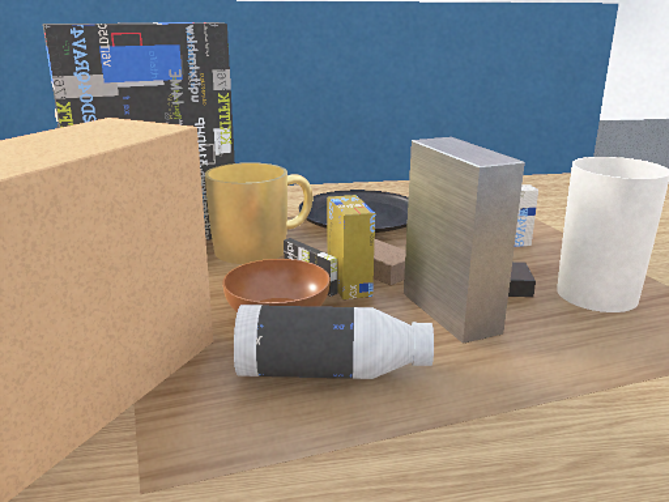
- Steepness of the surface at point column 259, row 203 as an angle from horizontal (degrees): 89°
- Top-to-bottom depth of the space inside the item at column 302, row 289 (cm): 2.9 centimeters
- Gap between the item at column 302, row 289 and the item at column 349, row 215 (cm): 1.7 centimeters
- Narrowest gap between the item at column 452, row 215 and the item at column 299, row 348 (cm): 4.2 centimeters
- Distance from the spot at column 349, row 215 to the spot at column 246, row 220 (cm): 12.8 centimeters
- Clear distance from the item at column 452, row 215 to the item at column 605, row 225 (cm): 8.7 centimeters
